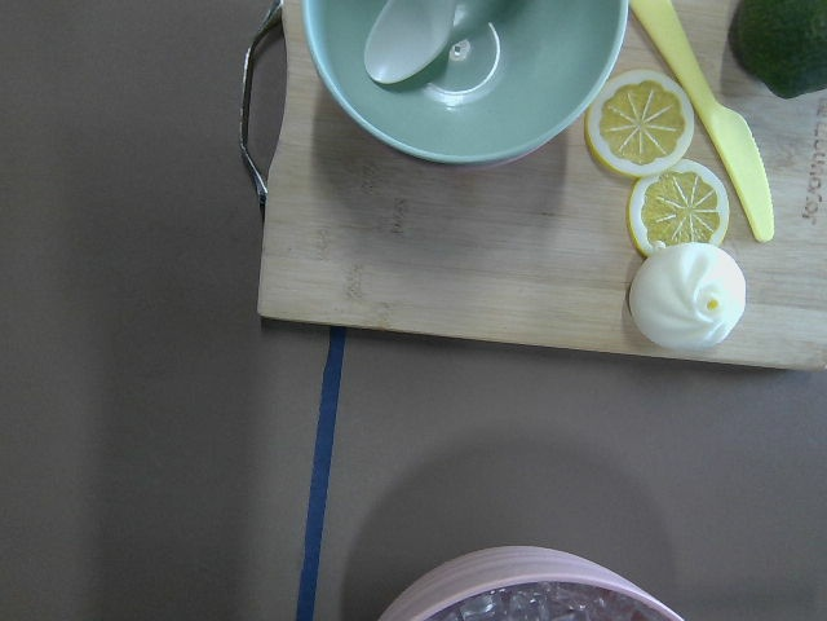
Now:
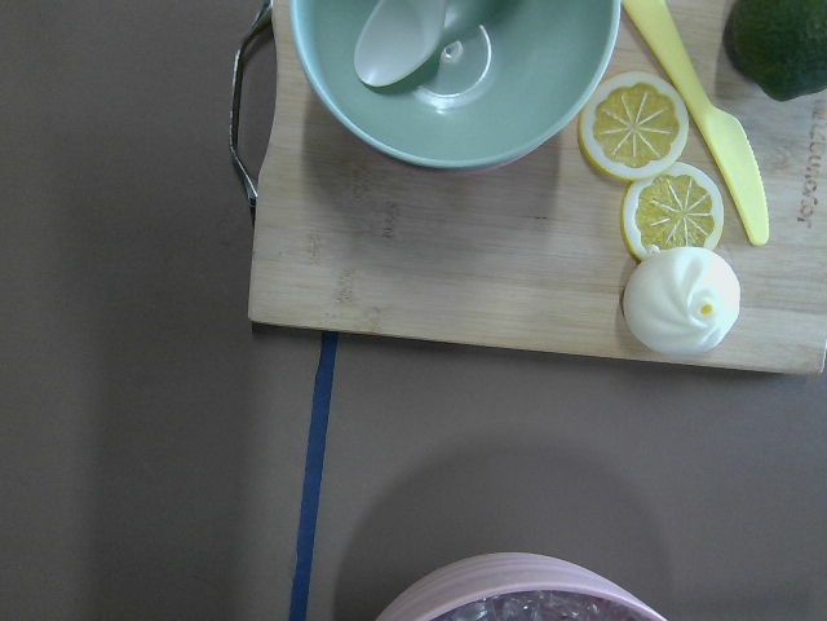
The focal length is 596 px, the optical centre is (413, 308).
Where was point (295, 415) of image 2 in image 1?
[303, 410]
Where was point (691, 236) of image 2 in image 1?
[697, 232]
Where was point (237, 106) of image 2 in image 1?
[247, 104]
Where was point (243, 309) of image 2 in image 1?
[252, 305]
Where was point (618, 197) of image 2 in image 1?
[624, 193]
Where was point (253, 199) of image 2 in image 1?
[263, 196]
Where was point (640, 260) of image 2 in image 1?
[646, 256]
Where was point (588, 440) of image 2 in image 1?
[594, 435]
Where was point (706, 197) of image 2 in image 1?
[711, 194]
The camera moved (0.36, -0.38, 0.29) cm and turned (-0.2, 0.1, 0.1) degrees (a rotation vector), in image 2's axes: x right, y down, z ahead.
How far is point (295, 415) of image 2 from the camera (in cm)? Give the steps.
Same point in image 1: (303, 410)
Lens distortion: small
With the camera's turn undone = (303, 410) rotated by (0.2, -0.1, -0.1) degrees = (302, 408)
Shift in x = 302 − 295 = 7 px, too small to triangulate
Depth ≈ 33.6 cm
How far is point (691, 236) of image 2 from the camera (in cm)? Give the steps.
Same point in image 1: (697, 232)
Lens distortion: small
With the camera's turn undone = (697, 232) rotated by (0.2, -0.1, -0.1) degrees = (696, 229)
Shift in y = 229 − 236 = -7 px, too small to triangulate
Depth ≈ 32.9 cm
